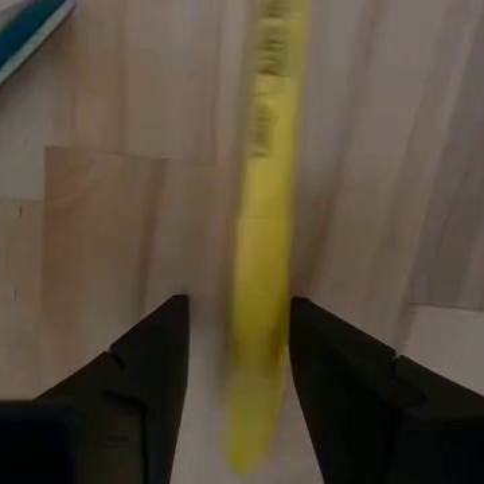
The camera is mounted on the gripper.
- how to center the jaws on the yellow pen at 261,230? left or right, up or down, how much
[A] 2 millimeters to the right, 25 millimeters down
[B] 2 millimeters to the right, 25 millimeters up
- B
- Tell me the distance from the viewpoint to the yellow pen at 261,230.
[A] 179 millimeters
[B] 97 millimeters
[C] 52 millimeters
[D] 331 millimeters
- B
